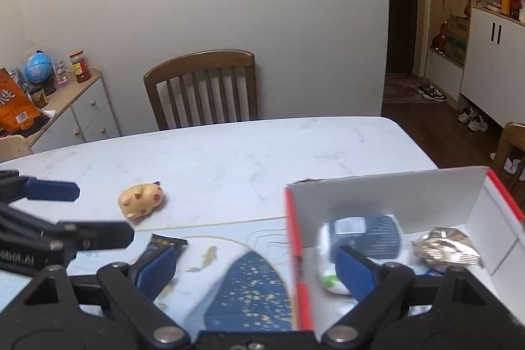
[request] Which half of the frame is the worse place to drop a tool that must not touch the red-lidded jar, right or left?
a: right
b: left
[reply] b: left
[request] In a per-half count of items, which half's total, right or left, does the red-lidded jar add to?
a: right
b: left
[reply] b: left
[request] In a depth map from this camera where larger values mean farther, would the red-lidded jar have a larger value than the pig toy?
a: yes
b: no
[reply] a: yes
